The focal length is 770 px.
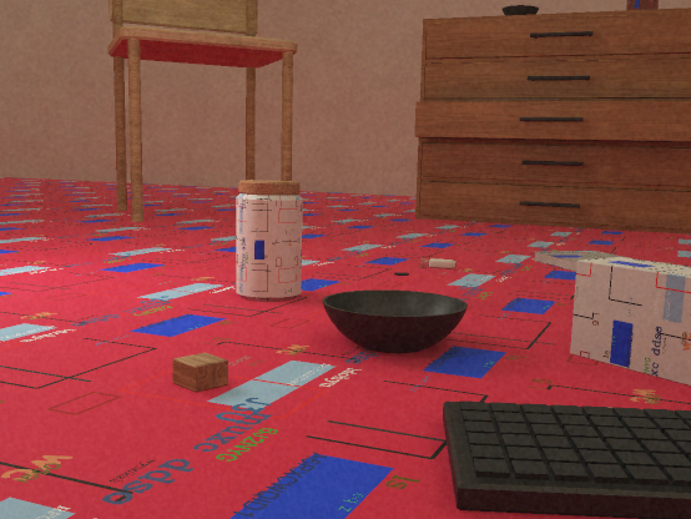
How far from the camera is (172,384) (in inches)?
21.86

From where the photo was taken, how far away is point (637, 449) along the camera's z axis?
0.399 metres

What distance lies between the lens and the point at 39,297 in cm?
87.9

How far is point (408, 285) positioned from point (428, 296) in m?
0.299

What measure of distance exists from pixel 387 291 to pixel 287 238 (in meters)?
0.179

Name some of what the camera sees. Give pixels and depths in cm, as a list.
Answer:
- bowl (394, 328): 62.6 cm
- block (200, 372): 53.8 cm
- keyboard (659, 464): 38.2 cm

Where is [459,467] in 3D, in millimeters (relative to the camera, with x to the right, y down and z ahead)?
(57, 104, 378)

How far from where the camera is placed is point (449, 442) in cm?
42.0

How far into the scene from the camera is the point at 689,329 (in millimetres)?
578

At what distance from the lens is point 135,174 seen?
1.882 metres

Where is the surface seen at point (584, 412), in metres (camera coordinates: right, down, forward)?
(0.147, 0.094, 0.464)

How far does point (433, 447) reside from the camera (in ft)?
1.452

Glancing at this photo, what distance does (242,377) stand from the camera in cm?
57.8
